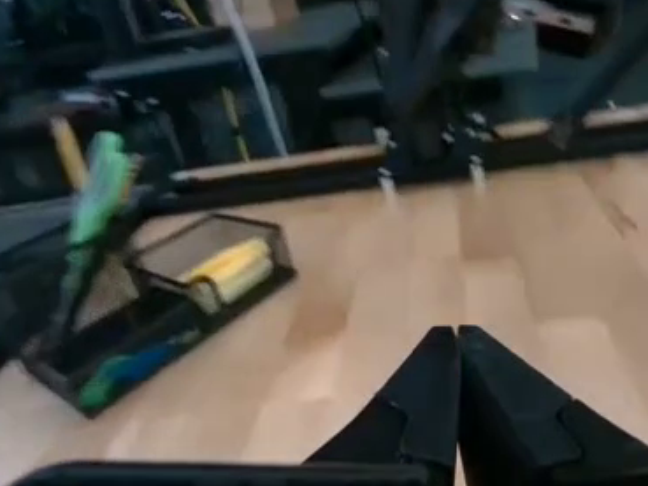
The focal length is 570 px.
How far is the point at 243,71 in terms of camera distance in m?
1.012

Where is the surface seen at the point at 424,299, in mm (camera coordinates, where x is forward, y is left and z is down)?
(451, -81, 45)

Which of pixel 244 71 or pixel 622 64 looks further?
pixel 244 71

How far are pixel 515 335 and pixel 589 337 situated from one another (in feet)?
0.162

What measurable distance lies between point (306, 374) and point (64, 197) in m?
3.745

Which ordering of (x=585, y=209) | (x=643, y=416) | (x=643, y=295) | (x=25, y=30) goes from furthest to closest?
(x=25, y=30) > (x=585, y=209) > (x=643, y=295) > (x=643, y=416)

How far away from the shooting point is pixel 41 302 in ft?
1.468

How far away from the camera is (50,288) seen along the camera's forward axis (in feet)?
1.475

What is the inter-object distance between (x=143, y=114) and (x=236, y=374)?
2.643 feet

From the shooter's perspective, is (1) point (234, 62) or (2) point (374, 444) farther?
(1) point (234, 62)

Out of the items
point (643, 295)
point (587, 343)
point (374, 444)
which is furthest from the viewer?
point (643, 295)

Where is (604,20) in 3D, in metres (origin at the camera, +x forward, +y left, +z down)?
(0.281, -0.146, -0.117)

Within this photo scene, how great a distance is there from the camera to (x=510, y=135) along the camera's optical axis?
0.675 metres

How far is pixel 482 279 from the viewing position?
0.455 m

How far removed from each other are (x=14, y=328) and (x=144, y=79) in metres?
0.725

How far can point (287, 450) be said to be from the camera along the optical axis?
342 mm

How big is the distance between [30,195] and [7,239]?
49.9 centimetres

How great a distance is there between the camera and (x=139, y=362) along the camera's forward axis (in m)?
0.436

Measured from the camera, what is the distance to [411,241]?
544mm

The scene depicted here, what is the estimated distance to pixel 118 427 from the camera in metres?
0.400

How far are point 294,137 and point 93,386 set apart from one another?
70.3 cm

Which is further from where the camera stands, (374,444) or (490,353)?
(490,353)

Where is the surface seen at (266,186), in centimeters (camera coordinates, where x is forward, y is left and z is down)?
(72.8, 6.9, -7.0)
